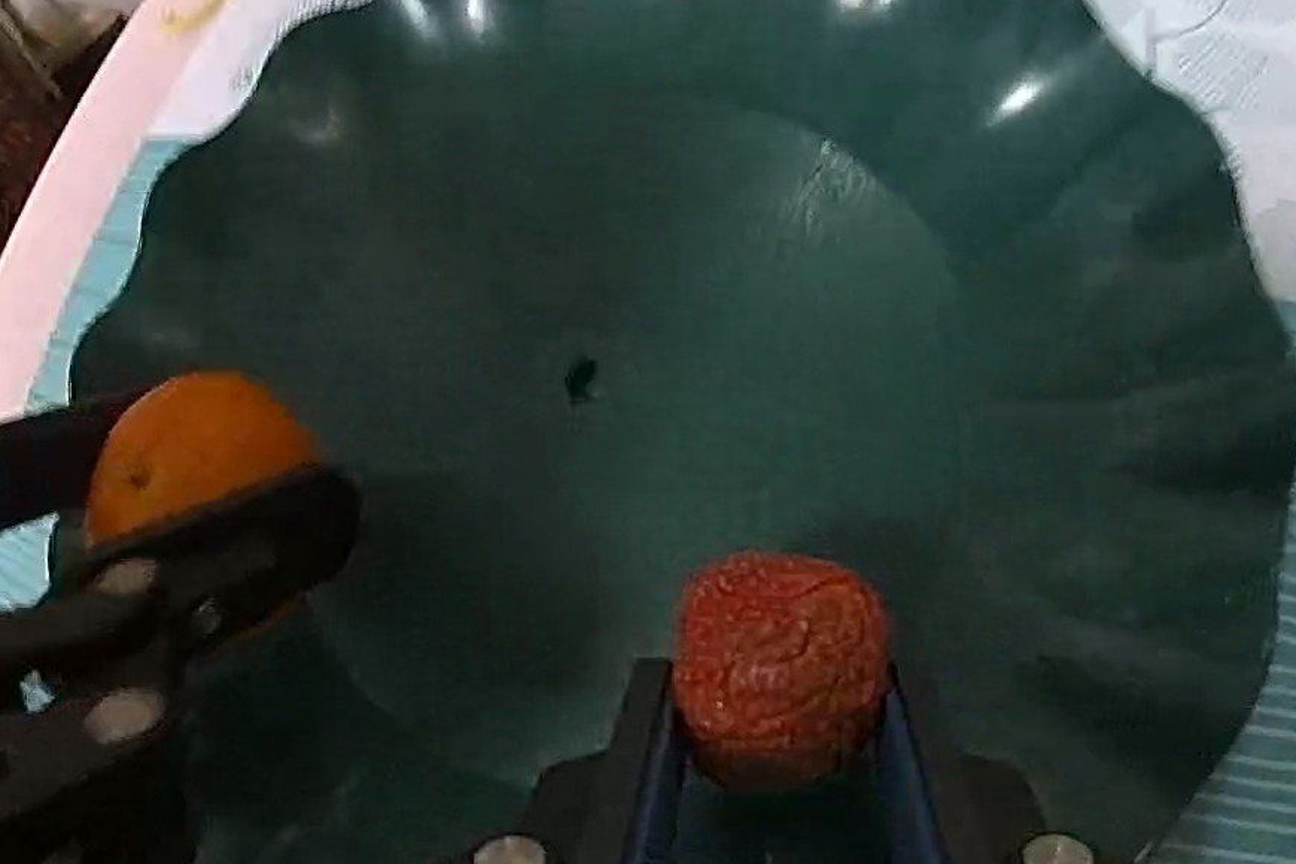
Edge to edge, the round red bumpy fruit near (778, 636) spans three centimetres.
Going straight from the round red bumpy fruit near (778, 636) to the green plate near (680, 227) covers nine centimetres.
